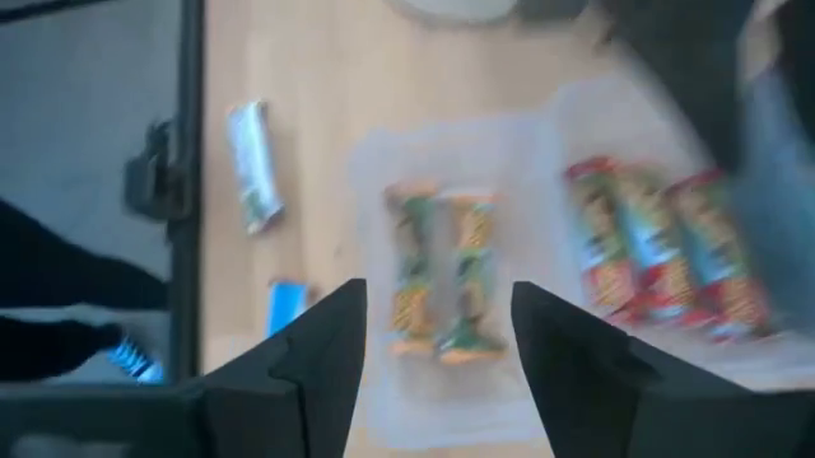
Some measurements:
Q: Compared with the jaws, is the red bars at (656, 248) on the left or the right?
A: Right
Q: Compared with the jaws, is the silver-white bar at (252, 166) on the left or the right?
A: Left
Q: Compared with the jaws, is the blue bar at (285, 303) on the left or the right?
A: Left
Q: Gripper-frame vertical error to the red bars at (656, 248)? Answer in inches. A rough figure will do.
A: Down by 2 in
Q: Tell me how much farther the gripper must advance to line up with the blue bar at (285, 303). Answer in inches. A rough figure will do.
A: 7 in
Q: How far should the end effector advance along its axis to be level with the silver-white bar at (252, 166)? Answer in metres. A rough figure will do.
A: 0.26 m
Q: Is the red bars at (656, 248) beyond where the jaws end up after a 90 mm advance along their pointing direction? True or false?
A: True
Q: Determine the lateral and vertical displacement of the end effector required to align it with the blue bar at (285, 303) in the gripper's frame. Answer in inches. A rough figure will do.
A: Left by 4 in / down by 4 in
